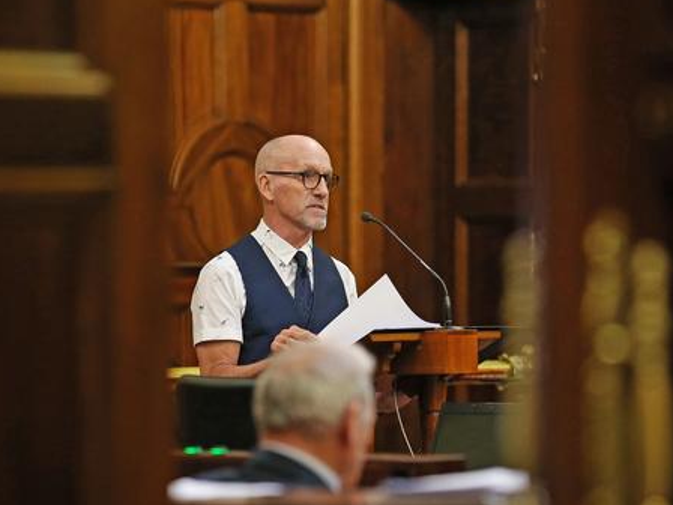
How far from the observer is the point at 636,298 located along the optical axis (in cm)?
433

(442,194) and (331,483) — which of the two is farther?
(442,194)

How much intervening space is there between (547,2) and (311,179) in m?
6.62

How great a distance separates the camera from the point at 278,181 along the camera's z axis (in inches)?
430

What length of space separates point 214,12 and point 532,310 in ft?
31.2

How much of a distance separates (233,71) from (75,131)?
9.72 m

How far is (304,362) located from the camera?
5.70 m

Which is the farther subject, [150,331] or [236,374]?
[236,374]

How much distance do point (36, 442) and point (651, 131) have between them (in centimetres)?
74

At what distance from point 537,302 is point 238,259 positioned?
20.5ft

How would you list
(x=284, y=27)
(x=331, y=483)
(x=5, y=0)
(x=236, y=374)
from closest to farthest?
(x=5, y=0) < (x=331, y=483) < (x=236, y=374) < (x=284, y=27)

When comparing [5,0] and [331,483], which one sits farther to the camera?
[331,483]

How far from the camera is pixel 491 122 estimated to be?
14.5m

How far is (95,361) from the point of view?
4204 mm

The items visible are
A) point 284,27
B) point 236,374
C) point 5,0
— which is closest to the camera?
point 5,0

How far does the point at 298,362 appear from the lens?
225 inches

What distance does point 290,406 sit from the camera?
5636 mm

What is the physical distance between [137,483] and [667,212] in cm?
65

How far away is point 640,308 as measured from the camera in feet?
14.2

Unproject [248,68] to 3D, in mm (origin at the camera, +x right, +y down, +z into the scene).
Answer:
(-303, -633, 13944)

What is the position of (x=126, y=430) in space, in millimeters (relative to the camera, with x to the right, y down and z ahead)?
(-217, 185, 4200)

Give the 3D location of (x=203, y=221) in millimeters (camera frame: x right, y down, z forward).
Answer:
(-450, -104, 13699)

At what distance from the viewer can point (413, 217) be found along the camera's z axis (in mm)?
14586
